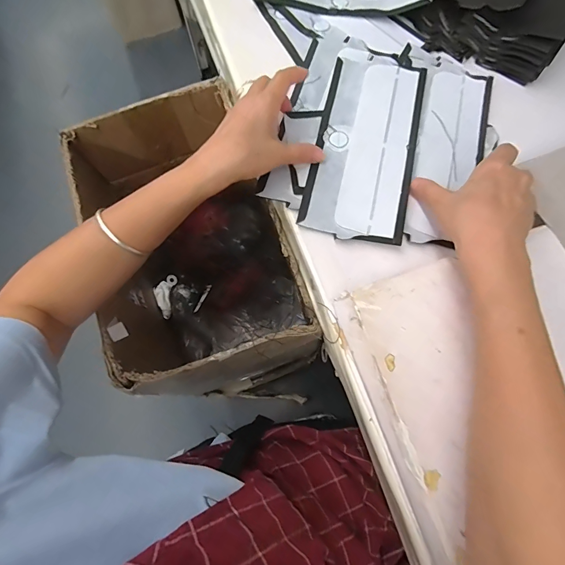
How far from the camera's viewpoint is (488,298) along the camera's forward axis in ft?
0.843

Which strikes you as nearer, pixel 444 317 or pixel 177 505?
pixel 177 505

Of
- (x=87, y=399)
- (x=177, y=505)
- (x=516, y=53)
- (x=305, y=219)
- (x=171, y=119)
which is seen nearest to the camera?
(x=177, y=505)

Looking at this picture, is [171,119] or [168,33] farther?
[168,33]

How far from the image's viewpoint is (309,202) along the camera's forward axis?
0.377 metres

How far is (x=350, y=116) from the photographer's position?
40.8 centimetres

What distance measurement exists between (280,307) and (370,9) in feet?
1.408

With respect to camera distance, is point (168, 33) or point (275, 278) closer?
point (275, 278)

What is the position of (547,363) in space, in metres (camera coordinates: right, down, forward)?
(0.177, 0.054, 0.236)

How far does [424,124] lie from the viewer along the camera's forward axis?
1.322 ft

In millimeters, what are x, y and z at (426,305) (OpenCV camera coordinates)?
(130, 21, 318)

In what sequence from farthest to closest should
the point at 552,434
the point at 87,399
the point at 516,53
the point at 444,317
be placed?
the point at 87,399 → the point at 516,53 → the point at 444,317 → the point at 552,434

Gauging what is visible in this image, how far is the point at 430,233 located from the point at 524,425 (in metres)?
0.203

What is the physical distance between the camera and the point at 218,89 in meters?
0.495

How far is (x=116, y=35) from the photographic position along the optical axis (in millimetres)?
1771

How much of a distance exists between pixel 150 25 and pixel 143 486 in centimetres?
164.1

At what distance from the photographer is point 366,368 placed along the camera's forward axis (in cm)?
31.5

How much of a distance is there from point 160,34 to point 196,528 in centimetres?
164.0

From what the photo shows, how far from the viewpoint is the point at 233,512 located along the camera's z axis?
26.8 centimetres

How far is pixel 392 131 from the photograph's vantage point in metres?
0.395

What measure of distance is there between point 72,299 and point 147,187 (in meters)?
0.128

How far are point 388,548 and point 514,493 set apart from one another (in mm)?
350

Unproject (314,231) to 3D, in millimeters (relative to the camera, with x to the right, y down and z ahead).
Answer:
(34, -53, 370)
